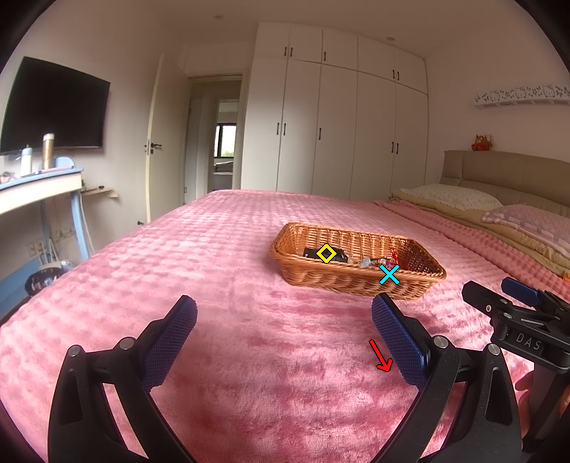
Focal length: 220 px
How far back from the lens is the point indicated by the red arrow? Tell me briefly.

Roughly 18.1 centimetres.

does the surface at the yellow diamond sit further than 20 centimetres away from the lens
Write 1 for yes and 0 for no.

1

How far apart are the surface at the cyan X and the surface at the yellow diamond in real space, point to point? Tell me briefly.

The distance is about 11.1 centimetres.

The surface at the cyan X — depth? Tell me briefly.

28.3 centimetres from the camera.

